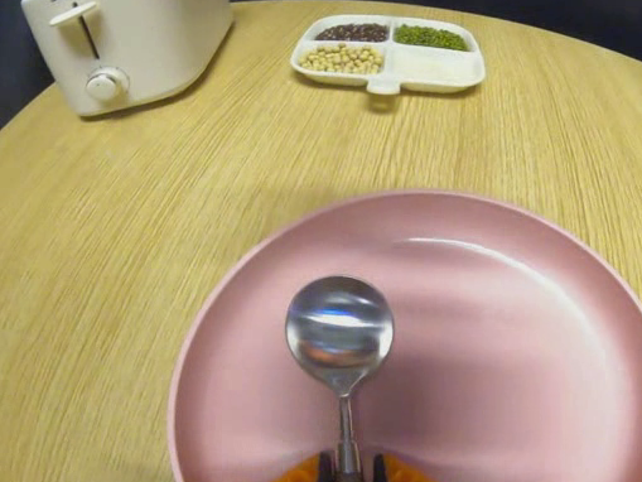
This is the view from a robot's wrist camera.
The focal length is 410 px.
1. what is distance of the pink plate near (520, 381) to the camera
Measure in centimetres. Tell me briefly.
Somewhere near 15.7 centimeters.
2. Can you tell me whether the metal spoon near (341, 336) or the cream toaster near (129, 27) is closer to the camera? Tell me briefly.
The metal spoon.
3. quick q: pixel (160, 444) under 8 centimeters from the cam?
nope
